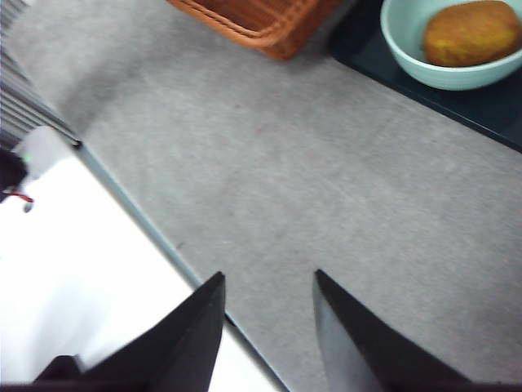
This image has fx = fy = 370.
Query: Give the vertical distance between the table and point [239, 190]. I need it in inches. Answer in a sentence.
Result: Its height is 0.0 inches.
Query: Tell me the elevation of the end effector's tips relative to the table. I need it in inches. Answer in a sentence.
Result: The drop is 7.1 inches.
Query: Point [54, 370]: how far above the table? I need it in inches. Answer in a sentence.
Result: Its height is 0.9 inches.
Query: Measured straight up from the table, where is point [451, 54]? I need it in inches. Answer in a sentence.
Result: Its height is 1.6 inches.
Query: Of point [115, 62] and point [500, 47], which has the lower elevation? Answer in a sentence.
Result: Point [115, 62] is lower.
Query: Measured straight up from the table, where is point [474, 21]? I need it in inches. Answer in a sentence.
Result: It's 2.0 inches up.
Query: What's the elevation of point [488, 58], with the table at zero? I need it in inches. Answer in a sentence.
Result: It's 1.5 inches up.
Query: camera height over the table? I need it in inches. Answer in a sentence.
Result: It's 11.7 inches up.
